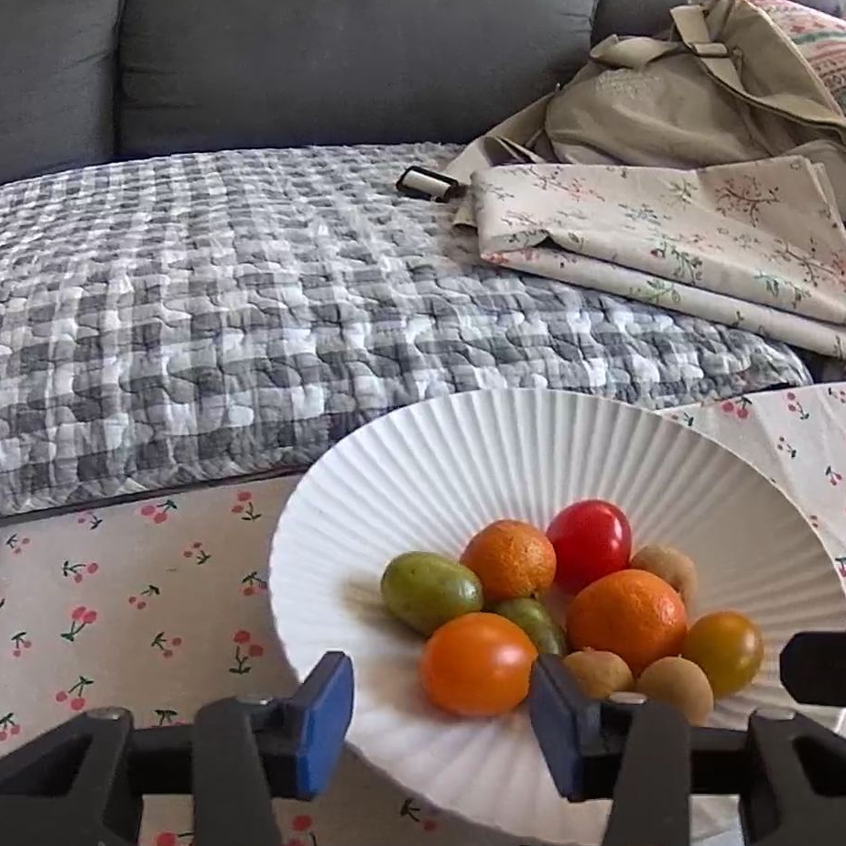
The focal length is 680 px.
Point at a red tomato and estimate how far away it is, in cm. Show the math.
Location: (590, 534)
Edge pixels: (557, 556), (628, 522)
Apparent size = √((628 − 557)² + (556 − 522)²) = 79 px
Actual size ≈ 3.0 cm
Depth = focal length × actual size / apparent size = 680 × 3.0 / 79 = 25.8 cm
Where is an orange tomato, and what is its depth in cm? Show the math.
Location: (478, 658)
Edge pixels: (465, 716), (488, 614)
Apparent size = √((488 − 465)² + (716 − 614)²) = 105 px
Actual size ≈ 3.2 cm
Depth = focal length × actual size / apparent size = 680 × 3.2 / 105 = 20.7 cm
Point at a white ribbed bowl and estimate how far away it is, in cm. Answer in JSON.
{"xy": [438, 468], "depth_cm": 29.0}
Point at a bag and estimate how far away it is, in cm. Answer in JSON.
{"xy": [727, 92], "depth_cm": 55.8}
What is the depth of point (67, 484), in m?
0.293
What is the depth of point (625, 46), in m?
0.596
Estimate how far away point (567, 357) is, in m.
0.357
